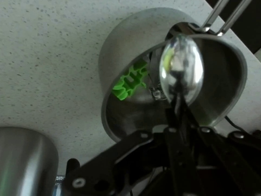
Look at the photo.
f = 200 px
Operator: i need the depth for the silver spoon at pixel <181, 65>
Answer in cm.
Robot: 15.0 cm
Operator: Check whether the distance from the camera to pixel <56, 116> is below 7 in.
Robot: no
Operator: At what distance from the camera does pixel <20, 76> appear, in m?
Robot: 0.275 m
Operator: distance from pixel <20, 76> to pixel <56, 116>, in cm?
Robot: 9.1 cm
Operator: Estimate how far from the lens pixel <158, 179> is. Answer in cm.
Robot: 8.8 cm
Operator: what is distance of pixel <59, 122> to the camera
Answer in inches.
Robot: 13.9 in
